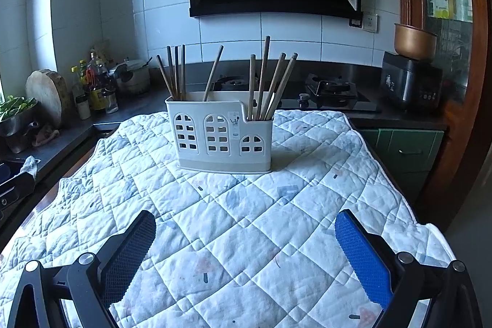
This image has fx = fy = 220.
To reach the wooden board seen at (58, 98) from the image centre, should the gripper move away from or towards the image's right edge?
away from
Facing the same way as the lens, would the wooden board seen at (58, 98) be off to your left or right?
left
